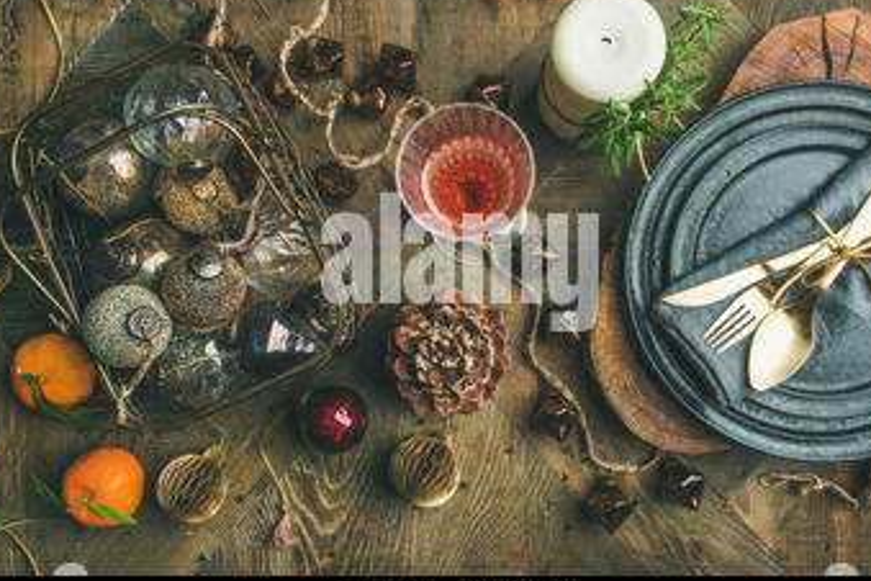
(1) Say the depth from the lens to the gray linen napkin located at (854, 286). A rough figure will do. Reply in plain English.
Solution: Looking through the camera, the gray linen napkin located at (854, 286) is about 68 centimetres away.
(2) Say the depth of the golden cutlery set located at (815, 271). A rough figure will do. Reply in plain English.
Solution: Looking through the camera, the golden cutlery set located at (815, 271) is about 69 centimetres away.
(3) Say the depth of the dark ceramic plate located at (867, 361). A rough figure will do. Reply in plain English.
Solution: Looking through the camera, the dark ceramic plate located at (867, 361) is about 70 centimetres away.
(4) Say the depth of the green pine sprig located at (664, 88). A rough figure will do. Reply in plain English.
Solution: Looking through the camera, the green pine sprig located at (664, 88) is about 66 centimetres away.
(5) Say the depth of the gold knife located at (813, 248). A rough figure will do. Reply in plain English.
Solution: Looking through the camera, the gold knife located at (813, 248) is about 68 centimetres away.
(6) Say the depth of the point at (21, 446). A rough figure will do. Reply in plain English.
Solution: Looking through the camera, the point at (21, 446) is about 73 centimetres away.
